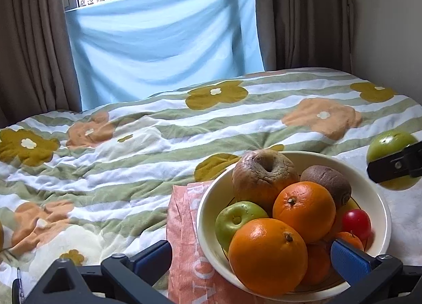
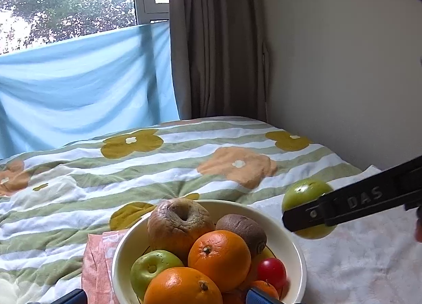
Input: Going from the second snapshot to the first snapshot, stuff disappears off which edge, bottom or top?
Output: top
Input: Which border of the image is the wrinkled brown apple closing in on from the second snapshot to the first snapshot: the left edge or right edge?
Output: right edge
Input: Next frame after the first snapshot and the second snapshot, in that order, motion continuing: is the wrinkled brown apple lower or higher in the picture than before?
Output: lower
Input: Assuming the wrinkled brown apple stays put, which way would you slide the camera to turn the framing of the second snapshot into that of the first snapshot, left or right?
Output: left
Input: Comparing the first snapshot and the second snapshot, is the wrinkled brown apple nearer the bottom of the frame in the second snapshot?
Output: yes
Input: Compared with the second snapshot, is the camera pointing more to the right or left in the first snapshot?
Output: left
